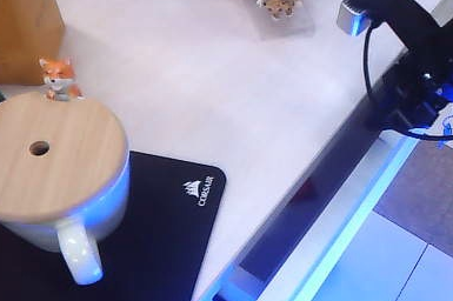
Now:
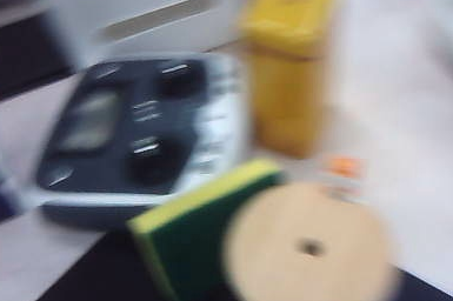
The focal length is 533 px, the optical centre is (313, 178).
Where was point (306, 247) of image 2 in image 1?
[30, 150]
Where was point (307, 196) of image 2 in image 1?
[24, 105]
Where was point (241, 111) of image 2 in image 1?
out of view
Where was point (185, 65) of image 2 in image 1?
out of view
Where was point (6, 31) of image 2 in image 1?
out of view
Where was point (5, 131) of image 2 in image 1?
out of view
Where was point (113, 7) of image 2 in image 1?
out of view
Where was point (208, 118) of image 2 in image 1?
out of view
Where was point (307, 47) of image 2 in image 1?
out of view
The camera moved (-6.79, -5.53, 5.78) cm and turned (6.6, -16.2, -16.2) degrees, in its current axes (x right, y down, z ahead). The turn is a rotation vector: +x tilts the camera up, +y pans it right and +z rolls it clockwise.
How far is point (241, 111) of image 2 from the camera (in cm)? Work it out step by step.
Match in image 1: out of view, so can't triangulate
Depth ≈ 44.5 cm
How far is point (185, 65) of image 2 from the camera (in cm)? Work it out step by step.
Match in image 1: out of view, so can't triangulate
Depth ≈ 46.9 cm
